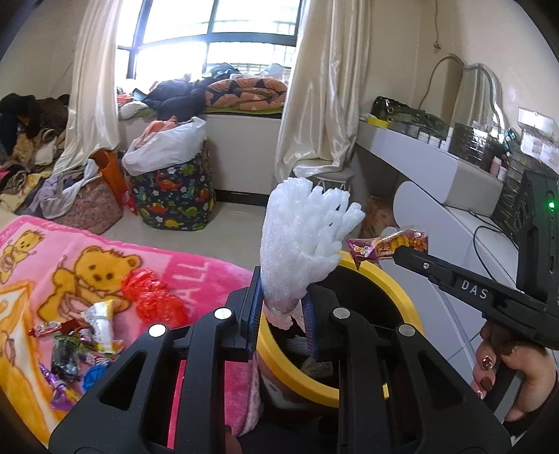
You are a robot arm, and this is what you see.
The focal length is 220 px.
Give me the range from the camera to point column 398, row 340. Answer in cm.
5.9
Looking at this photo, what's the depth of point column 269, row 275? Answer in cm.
9.4
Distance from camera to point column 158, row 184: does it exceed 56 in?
no
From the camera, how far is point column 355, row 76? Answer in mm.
956
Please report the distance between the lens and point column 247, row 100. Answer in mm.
1192
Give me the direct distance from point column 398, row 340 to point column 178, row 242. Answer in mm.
1231
